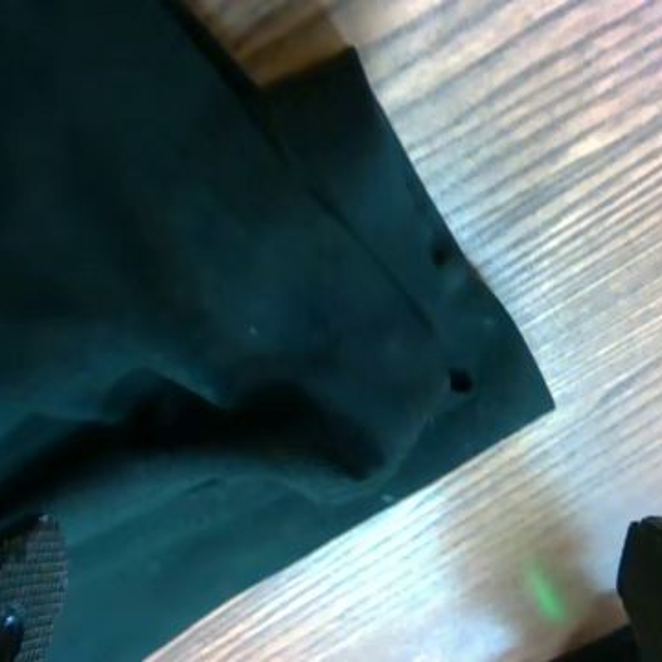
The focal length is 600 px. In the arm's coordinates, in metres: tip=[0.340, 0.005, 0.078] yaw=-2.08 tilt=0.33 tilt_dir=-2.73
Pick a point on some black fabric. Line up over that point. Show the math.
Black fabric: at (133, 319)
Where the gripper would land: (263, 286)
Offset right in the image ≈ -0.033 m
Offset up in the image ≈ -0.002 m
Image right, in the arm's axes = (cos(yaw), sin(yaw)) = (cos(-2.08), sin(-2.08)) = (-0.487, -0.873)
Image up, in the arm's axes = (-sin(yaw), cos(yaw)) = (0.873, -0.487)
Move = offset right × image right + offset up × image up = -0.033 × (-0.487, -0.873) + (-0.002) × (0.873, -0.487) = (0.014, 0.030) m
New position = tip + move = (0.340, 0.005) + (0.014, 0.030) = (0.354, 0.035) m
Distance to move = √(0.014² + 0.030²) = 0.033 m
Lined up to begin with (within 0.02 m)? 0.033 ≥ 0.02, so no
